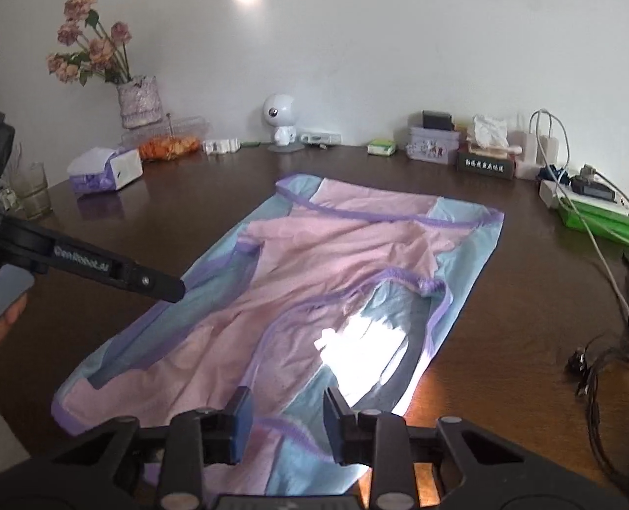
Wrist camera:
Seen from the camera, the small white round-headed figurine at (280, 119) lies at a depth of 764 mm.
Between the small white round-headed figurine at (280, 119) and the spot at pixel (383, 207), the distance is 428 mm.
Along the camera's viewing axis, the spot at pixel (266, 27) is 772 mm out.
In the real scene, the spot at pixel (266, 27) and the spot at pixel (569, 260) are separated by 808 mm, point to point.
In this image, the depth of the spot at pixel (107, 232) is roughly 481 mm.
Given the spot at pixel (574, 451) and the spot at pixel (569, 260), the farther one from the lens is the spot at pixel (569, 260).
